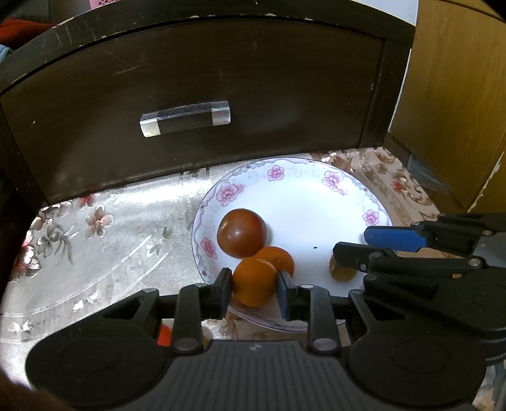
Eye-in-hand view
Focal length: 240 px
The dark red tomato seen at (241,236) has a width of 1.5 in.
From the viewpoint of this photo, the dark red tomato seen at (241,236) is 7.1 in away.
